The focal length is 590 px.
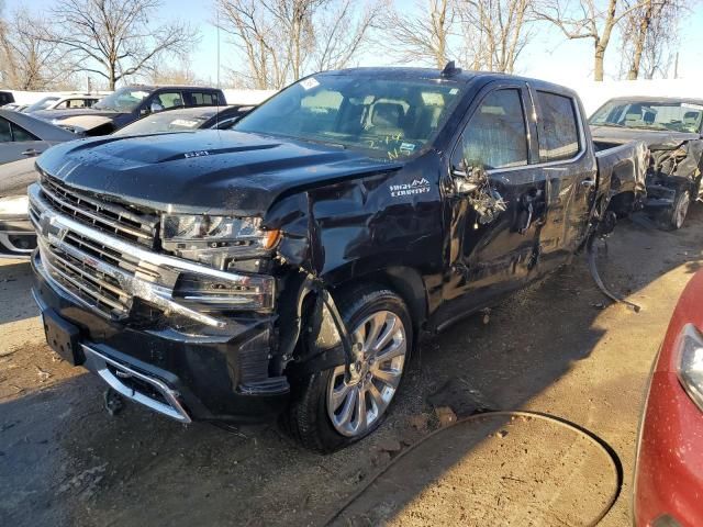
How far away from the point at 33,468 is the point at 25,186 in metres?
3.28

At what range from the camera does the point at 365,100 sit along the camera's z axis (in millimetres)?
3869

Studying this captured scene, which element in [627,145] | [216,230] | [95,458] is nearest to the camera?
[216,230]

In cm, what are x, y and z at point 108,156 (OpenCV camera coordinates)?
(-116, -51, 281)

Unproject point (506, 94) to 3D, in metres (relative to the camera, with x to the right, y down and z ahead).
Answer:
(1.04, -1.13, 3.96)

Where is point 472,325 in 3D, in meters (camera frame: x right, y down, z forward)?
(0.99, 0.51, 4.83)

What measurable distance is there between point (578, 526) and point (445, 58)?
24473 mm

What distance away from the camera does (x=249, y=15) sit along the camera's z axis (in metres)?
9.96

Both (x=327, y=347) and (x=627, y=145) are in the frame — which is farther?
(x=627, y=145)

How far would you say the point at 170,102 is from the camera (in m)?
13.5

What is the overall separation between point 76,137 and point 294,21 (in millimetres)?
23013

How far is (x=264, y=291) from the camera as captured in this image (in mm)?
2348

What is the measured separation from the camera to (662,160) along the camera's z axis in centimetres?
865

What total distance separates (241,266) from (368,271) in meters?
0.73

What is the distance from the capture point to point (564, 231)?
468 cm

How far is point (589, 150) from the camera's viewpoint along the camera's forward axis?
489 centimetres

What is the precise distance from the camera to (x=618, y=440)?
10.8 feet

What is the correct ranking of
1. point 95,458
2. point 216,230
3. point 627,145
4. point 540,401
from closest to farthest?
point 216,230 < point 95,458 < point 540,401 < point 627,145

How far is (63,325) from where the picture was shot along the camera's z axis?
277cm

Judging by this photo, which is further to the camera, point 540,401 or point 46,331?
point 540,401

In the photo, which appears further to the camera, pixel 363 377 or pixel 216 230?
pixel 363 377

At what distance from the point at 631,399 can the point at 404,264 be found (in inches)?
74.2

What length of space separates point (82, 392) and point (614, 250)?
655 cm
